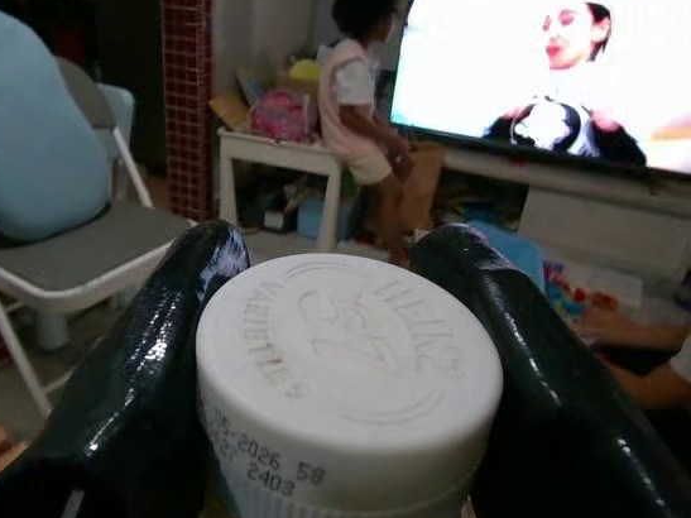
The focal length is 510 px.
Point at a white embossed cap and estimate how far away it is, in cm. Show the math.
Pixel: (353, 378)
Endpoints: (200, 392), (500, 392)
Apparent span = 500 - 200 = 300 px
Physical span: about 3.4 cm
Depth = focal length * physical span / apparent span = 510 * 3.4 / 300 = 5.8 cm
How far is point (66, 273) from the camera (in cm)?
91.0
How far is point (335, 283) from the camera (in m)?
0.07
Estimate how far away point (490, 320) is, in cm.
6.7
